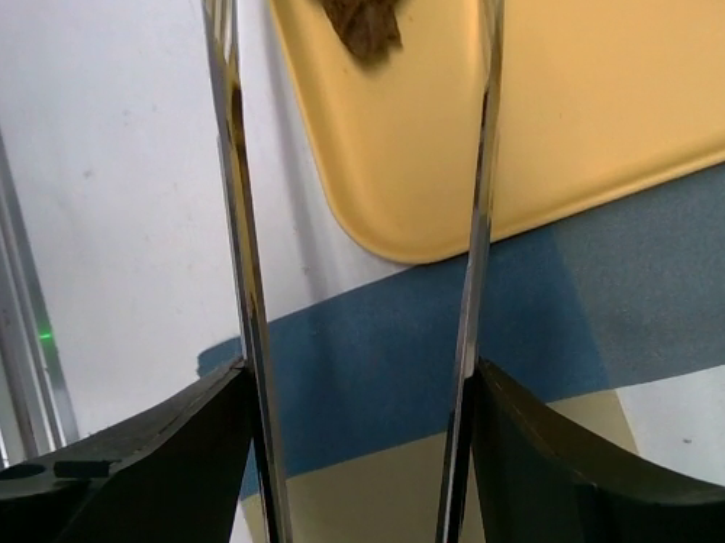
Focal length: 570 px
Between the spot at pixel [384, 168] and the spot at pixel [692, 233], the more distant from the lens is the spot at pixel [384, 168].
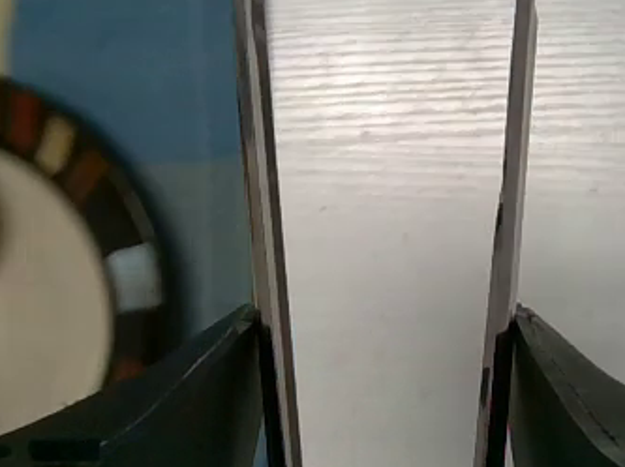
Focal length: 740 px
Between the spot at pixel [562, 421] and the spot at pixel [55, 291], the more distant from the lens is the spot at pixel [55, 291].
